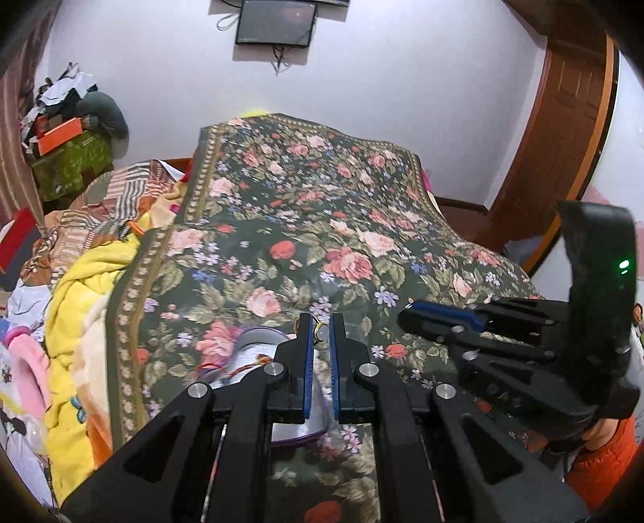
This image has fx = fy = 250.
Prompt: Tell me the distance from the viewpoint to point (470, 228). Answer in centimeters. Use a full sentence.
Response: The distance from the camera to point (470, 228) is 184 centimeters.

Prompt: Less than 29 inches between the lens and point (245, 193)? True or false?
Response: true

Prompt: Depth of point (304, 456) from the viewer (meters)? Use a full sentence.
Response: From where the picture was taken, point (304, 456) is about 0.15 meters away.

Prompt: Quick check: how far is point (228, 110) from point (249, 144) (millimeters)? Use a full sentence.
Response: The distance from point (228, 110) to point (249, 144) is 889 millimeters.

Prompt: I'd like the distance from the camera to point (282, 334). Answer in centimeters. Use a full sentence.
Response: In this image, the depth of point (282, 334) is roughly 20 centimeters.

